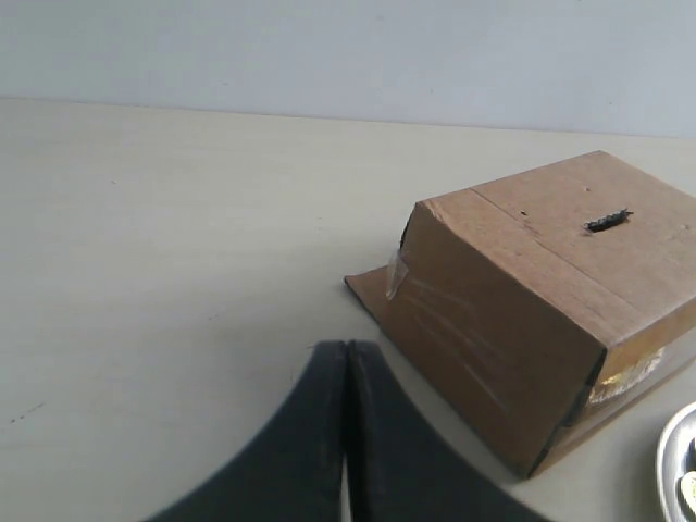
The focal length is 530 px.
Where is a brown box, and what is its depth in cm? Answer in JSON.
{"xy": [542, 321], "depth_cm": 25.4}
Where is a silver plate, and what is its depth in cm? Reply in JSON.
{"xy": [675, 461], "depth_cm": 30.9}
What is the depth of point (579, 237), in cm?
30.2
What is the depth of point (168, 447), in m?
0.284
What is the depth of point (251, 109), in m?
0.652
